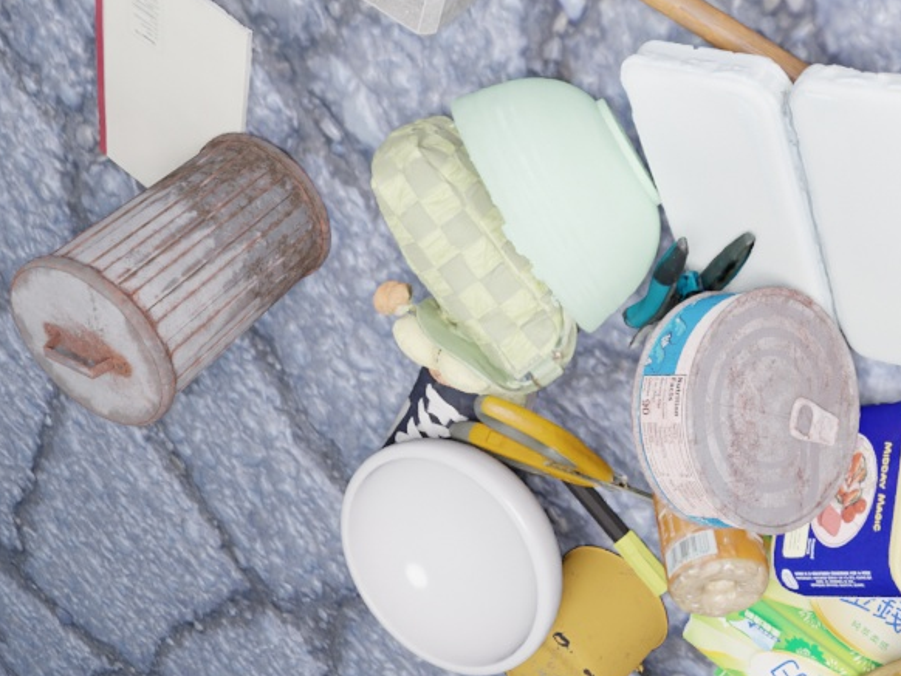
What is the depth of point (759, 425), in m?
0.737
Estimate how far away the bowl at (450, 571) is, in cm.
99.9
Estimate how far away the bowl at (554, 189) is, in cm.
79.9
